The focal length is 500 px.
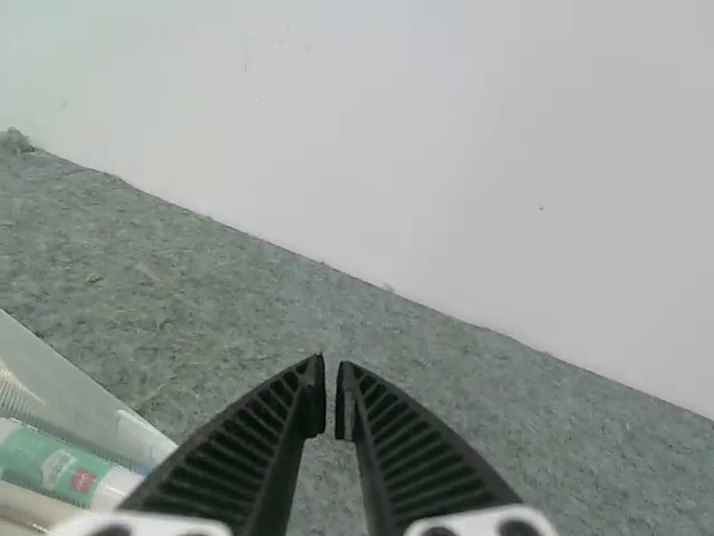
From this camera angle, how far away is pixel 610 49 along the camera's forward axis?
35.1cm

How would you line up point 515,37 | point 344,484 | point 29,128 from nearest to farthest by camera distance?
point 344,484 < point 515,37 < point 29,128

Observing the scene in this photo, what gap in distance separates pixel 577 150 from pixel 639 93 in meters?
0.054

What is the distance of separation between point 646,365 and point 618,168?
6.98 inches

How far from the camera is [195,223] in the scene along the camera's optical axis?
0.474 metres

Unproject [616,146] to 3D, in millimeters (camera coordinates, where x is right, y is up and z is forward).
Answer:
(184, 90, 373)

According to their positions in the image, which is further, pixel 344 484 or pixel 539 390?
pixel 539 390

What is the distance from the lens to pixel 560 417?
1.273ft

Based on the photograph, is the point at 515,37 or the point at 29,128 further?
the point at 29,128

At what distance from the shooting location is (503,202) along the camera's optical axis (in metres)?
0.416

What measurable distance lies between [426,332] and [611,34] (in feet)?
0.858

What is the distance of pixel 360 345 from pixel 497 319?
0.455ft

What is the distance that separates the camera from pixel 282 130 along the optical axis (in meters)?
0.441

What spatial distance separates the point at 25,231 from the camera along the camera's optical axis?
38.8cm

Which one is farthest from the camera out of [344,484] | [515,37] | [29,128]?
[29,128]

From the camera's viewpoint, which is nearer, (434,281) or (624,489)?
(624,489)

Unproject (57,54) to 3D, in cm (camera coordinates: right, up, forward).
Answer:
(-28.3, 19.6, 45.9)

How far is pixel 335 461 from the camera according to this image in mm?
289

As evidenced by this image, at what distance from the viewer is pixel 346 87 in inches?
16.37

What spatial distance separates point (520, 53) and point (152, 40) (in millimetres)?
309

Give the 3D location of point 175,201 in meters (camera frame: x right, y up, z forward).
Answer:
(-0.184, 0.064, 0.483)

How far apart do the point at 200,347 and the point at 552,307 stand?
0.294 meters

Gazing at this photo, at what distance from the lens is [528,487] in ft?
1.043
